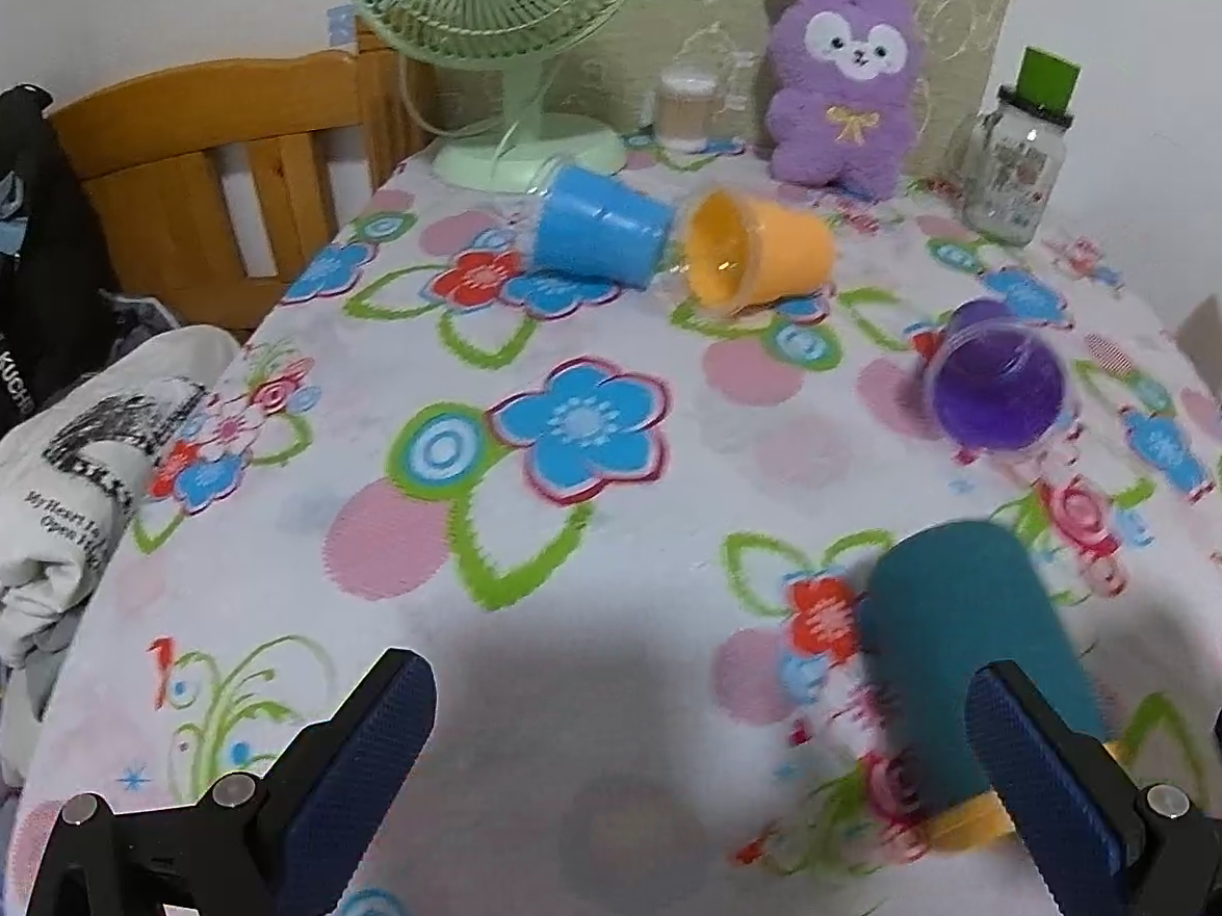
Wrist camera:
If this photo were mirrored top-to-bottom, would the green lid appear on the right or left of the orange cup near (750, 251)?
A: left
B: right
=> B
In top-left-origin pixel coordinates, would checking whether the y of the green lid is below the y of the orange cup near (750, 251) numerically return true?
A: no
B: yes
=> B
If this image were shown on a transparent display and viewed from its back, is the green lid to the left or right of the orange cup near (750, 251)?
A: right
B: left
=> B
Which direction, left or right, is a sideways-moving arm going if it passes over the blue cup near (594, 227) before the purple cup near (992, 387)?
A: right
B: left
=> A
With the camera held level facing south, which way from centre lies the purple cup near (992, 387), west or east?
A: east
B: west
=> B
